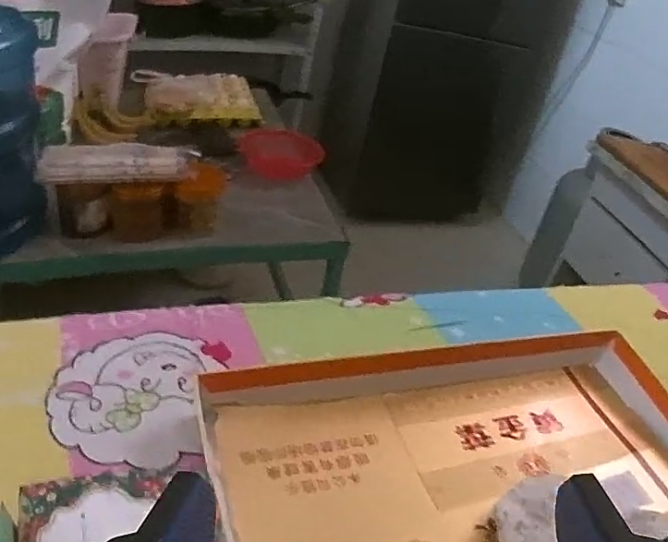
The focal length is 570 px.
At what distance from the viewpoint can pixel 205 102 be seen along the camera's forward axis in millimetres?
1323

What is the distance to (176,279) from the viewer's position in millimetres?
1609

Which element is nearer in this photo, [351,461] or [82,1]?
[351,461]

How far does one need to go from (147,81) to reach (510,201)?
160.3 cm

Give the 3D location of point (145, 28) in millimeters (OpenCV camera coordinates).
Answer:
(-639, -818, 1719)

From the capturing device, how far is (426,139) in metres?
2.022

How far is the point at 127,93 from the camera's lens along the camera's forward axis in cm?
139.5

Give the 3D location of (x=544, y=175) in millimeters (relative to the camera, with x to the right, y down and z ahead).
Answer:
(823, -390, 2133)

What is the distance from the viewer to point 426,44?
178.0 centimetres

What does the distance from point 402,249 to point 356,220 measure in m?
0.221

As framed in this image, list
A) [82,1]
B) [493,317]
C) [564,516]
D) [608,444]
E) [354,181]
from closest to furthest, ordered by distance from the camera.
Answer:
[564,516] < [608,444] < [493,317] < [82,1] < [354,181]

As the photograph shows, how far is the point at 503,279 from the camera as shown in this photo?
2.018m

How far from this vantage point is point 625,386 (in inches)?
14.53

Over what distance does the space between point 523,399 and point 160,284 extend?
1365 mm

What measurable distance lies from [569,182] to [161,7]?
140.2cm

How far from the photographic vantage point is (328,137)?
224.4cm

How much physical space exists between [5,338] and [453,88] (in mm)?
1847

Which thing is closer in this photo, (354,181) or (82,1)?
(82,1)

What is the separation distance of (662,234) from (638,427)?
0.839 m

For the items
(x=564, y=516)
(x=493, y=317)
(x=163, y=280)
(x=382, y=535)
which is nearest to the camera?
(x=564, y=516)

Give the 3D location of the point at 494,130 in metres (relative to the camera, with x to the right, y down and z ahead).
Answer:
(0.609, -0.553, 2.103)

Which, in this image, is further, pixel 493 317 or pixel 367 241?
pixel 367 241

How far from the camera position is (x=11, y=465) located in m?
0.254
